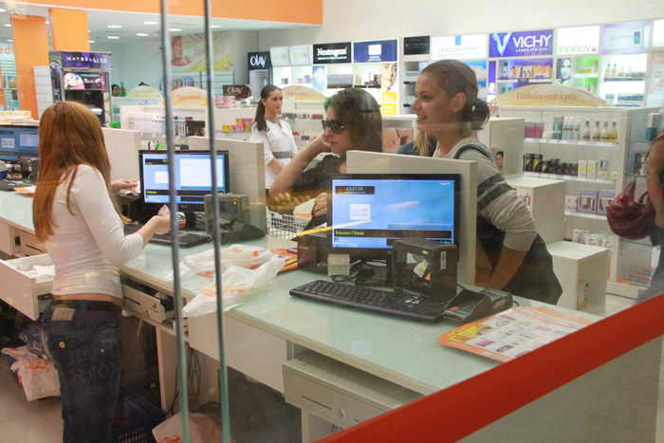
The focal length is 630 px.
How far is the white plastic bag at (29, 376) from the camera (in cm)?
163.2
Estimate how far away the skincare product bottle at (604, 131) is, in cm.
460.5
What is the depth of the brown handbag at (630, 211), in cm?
328.9
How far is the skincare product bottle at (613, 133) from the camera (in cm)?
456.6
